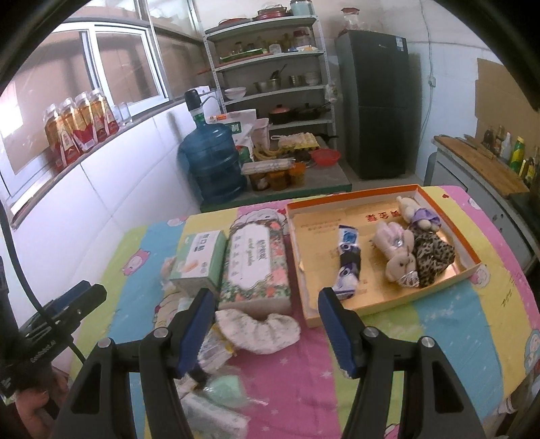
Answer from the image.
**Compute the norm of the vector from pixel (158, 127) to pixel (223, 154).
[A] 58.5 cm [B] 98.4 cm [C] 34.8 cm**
[C]

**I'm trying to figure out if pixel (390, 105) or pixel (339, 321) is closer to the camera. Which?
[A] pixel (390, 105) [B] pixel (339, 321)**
[B]

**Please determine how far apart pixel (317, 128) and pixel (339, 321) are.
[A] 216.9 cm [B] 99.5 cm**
[A]

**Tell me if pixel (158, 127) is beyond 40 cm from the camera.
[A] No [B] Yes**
[B]

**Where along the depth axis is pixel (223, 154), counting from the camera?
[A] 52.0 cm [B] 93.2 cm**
[B]

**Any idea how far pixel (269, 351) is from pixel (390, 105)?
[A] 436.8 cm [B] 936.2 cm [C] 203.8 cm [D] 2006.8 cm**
[C]

